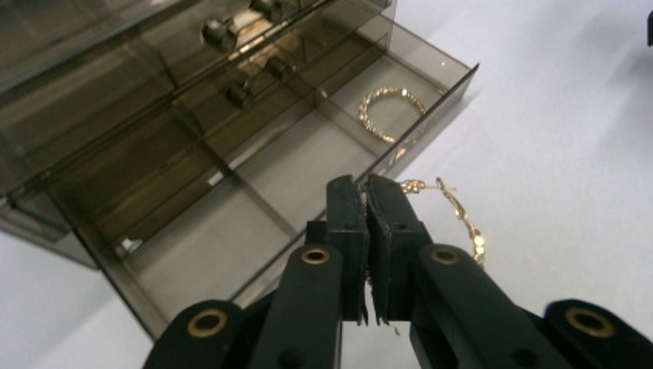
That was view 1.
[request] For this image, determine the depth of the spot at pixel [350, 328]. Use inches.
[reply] The camera is 6 inches from the spot at pixel [350, 328].
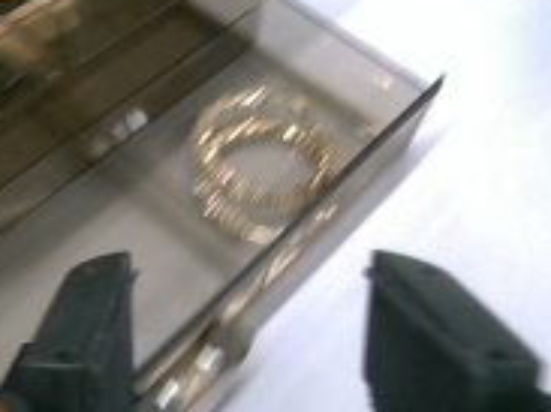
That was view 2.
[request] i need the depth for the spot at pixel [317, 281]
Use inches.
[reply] 7 inches, roughly.
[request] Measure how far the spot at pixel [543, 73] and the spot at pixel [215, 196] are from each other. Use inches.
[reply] Looks like 5 inches.
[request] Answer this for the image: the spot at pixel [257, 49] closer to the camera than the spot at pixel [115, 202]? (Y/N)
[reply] N
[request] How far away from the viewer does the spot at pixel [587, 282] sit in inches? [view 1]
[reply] Its depth is about 7 inches.
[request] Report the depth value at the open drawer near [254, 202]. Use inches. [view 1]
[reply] 7 inches from the camera.
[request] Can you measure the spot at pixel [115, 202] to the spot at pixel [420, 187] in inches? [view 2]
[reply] Roughly 4 inches in a straight line.
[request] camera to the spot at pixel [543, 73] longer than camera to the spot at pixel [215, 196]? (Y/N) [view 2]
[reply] Y
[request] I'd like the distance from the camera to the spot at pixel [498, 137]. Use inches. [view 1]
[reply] Looks like 8 inches.
